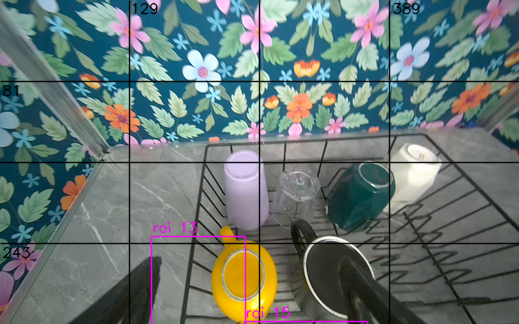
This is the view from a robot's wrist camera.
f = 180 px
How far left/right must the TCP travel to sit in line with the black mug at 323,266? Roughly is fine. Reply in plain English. Looks like 9 cm right.
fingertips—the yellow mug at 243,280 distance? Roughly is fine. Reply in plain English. My estimate: 13 cm.
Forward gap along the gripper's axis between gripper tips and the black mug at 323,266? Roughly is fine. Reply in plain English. Estimated 8 cm.
